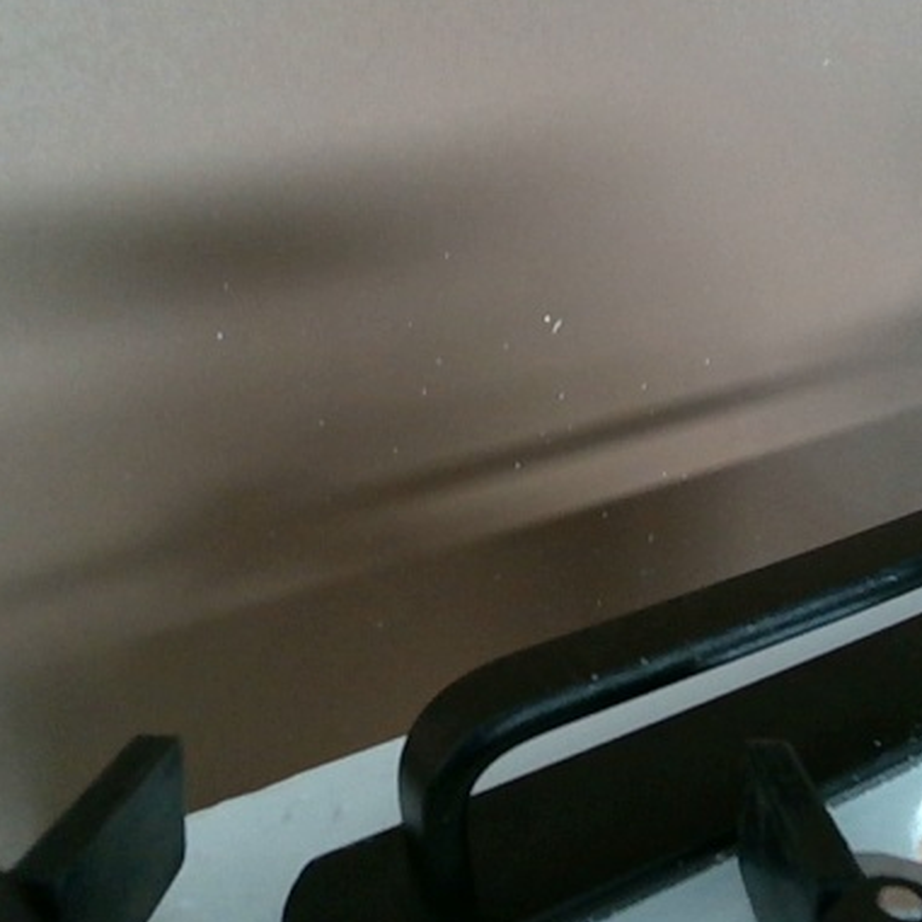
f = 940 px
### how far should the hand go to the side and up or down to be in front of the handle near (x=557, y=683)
Right: 1.6 centimeters, then up: 1.8 centimeters

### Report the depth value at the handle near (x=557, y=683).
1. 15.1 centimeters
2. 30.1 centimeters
1

